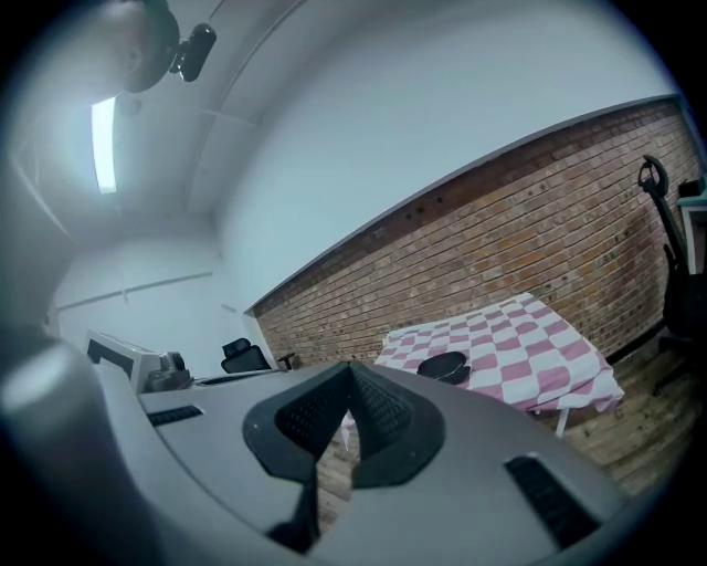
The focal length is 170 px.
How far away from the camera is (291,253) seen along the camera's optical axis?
4.127 ft

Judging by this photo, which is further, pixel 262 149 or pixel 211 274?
pixel 211 274

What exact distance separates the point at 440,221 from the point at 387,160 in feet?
1.386

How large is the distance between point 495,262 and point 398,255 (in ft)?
1.730

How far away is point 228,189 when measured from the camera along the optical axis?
5.780 feet

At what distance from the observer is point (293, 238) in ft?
3.989

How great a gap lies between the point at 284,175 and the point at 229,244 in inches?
56.97

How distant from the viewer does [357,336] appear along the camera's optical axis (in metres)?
1.240

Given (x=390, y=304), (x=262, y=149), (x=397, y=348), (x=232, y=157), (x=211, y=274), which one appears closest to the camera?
(x=397, y=348)

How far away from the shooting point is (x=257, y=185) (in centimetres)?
136.9

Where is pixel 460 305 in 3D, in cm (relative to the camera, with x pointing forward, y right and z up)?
(82.3, 57.5, -13.4)

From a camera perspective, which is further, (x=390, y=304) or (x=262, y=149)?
(x=262, y=149)

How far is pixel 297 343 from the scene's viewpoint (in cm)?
169.9

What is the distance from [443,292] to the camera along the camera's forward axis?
0.862m

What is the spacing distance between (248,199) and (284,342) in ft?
5.467

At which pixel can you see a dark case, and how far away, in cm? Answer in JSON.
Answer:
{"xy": [446, 366], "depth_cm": 46.3}

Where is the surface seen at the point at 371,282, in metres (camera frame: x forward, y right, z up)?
(1.090, 0.110, -0.009)

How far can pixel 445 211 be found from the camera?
778 millimetres
